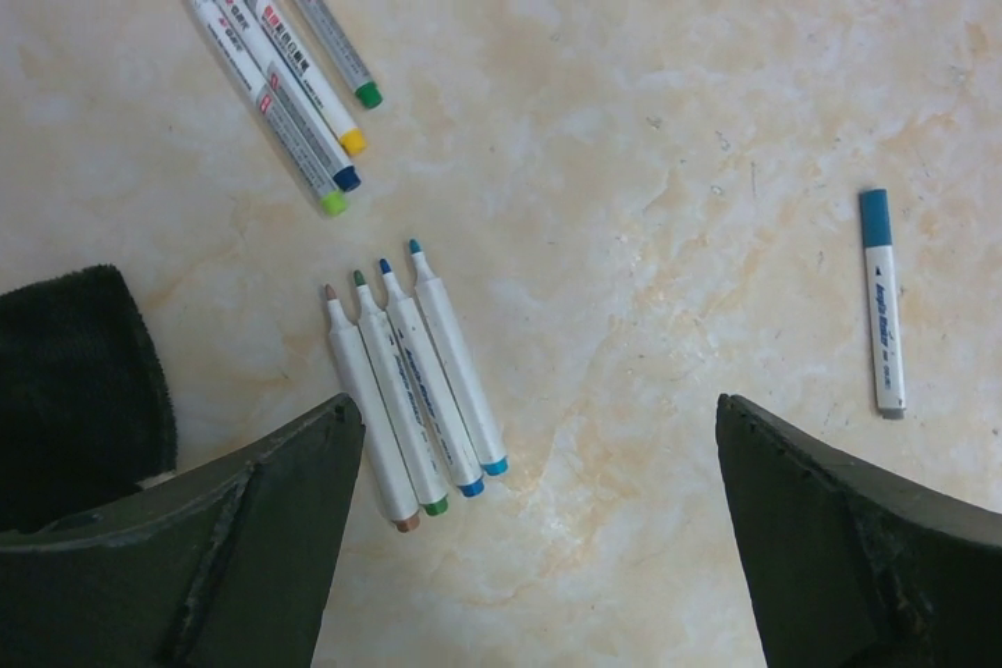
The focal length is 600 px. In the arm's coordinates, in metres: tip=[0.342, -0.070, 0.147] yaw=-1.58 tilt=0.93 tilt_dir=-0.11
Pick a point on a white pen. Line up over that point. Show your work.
White pen: at (416, 347)
Spot straight below the gripper: (498, 390)
Error right in the image ≈ -0.036 m
Error up in the image ≈ 0.020 m
Image right, in the arm's axes = (cos(yaw), sin(yaw)) = (cos(-1.58), sin(-1.58)) = (-0.009, -1.000)
Image up, in the arm's axes = (-sin(yaw), cos(yaw)) = (1.000, -0.009)
Move = error right × image right + error up × image up = -0.036 × (-0.009, -1.000) + 0.020 × (1.000, -0.009) = (0.020, 0.036) m
Goal = tip + move = (0.342, -0.070) + (0.020, 0.036) = (0.362, -0.034) m
Distance to move = √(0.020² + 0.036²) = 0.041 m
Lined up before moving (within 0.02 m)? 0.041 ≥ 0.02, so no
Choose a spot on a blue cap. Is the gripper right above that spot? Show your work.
Blue cap: at (874, 201)
Spot straight below the gripper: (498, 390)
Error right in the image ≈ 0.198 m
Error up in the image ≈ 0.099 m
Image right, in the arm's axes = (cos(yaw), sin(yaw)) = (cos(-1.58), sin(-1.58)) = (-0.009, -1.000)
Image up, in the arm's axes = (-sin(yaw), cos(yaw)) = (1.000, -0.009)
Move = error right × image right + error up × image up = 0.198 × (-0.009, -1.000) + 0.099 × (1.000, -0.009) = (0.097, -0.199) m
Goal = tip + move = (0.342, -0.070) + (0.097, -0.199) = (0.439, -0.269) m
Distance to move = √(0.097² + (-0.199)²) = 0.221 m
Lined up (within 0.02 m)? 0.221 ≥ 0.02, so no
